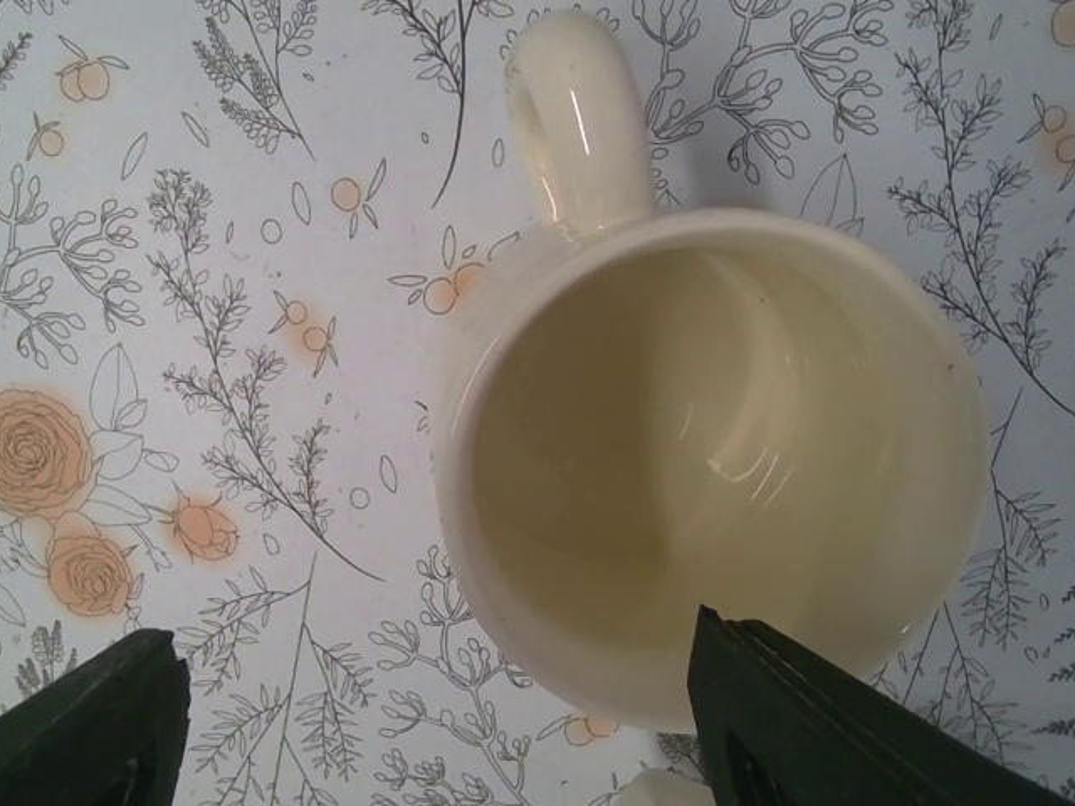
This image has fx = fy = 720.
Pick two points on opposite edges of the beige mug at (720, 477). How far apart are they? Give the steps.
Physical size ~ 12.3 cm
Opposite edges: (482, 281), (906, 630)
Apparent size = sqrt((906 - 482)**2 + (630 - 281)**2) = 549 px
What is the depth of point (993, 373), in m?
0.196
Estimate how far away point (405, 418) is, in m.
0.205
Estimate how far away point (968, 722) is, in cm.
21.7
